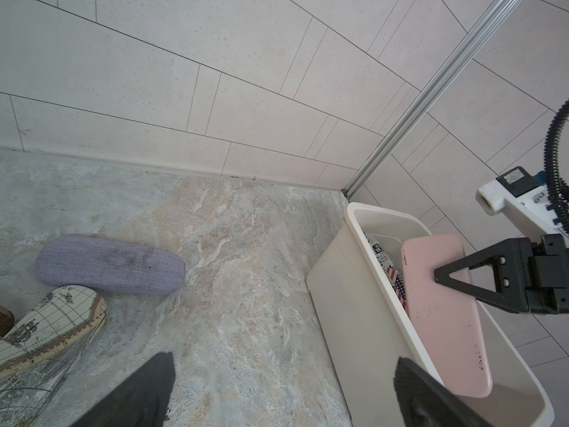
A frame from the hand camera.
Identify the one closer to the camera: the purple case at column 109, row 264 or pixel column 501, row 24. the purple case at column 109, row 264
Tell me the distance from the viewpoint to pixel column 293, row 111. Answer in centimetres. 53.9 cm
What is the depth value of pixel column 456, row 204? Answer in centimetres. 59.1 cm
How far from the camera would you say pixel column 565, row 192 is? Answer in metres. 0.246 m
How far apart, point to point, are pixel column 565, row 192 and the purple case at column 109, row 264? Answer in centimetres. 51.7 cm
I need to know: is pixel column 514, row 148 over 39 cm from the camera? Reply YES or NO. YES
